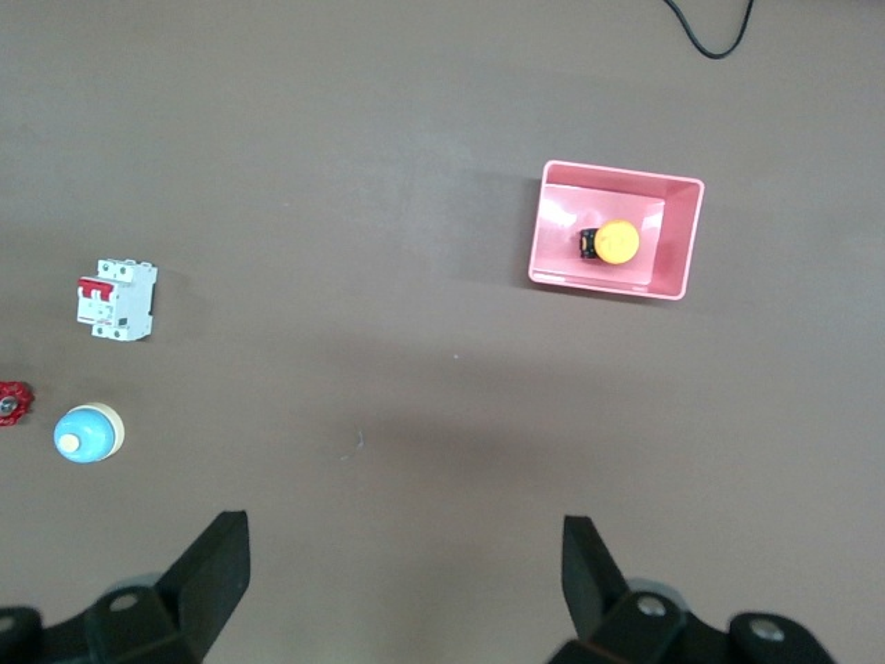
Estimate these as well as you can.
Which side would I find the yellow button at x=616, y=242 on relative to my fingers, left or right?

right

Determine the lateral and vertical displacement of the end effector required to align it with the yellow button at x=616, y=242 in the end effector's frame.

15.7 centimeters to the right and 10.3 centimeters up

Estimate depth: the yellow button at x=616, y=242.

45.2 centimeters

